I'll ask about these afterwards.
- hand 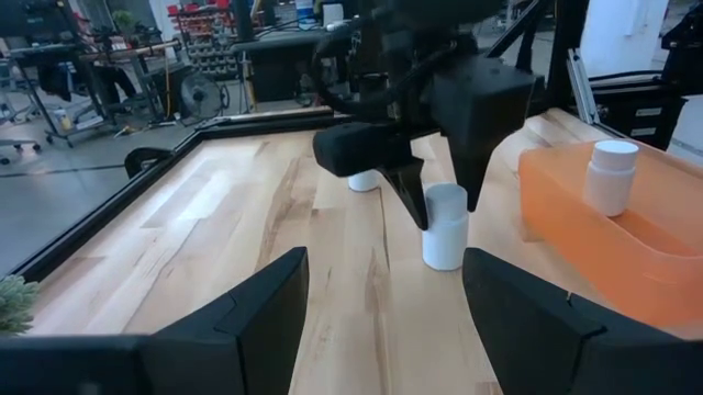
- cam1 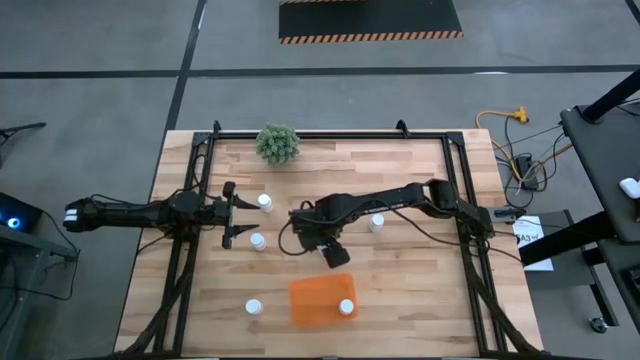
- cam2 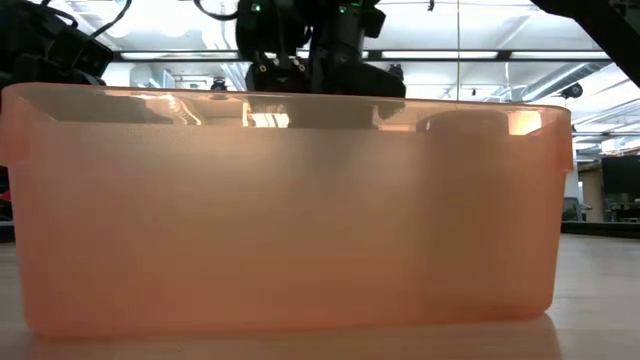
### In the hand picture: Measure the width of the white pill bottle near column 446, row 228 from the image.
about 34 millimeters

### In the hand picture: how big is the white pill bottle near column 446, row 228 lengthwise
about 79 millimeters

